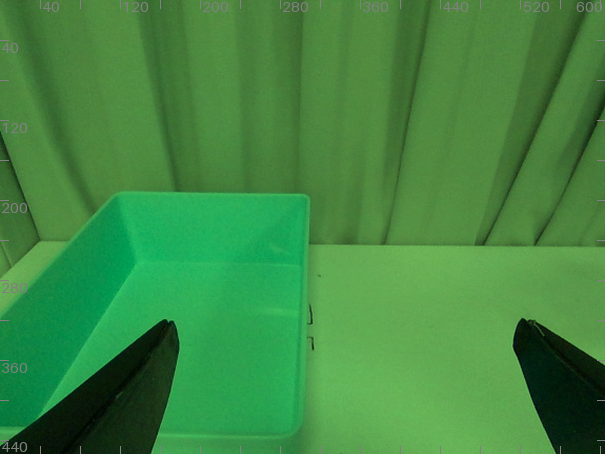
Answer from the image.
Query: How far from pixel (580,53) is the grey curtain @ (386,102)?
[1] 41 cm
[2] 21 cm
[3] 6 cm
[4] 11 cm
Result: [2] 21 cm
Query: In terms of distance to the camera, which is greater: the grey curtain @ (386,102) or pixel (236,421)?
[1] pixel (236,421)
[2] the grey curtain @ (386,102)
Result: [2] the grey curtain @ (386,102)
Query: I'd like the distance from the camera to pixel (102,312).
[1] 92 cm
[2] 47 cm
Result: [2] 47 cm
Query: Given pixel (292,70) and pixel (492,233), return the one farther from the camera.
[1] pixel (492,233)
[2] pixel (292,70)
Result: [1] pixel (492,233)
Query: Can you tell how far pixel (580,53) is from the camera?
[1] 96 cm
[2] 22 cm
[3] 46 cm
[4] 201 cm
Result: [3] 46 cm
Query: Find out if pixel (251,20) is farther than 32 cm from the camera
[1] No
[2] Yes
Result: [2] Yes
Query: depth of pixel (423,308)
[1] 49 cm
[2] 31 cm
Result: [1] 49 cm
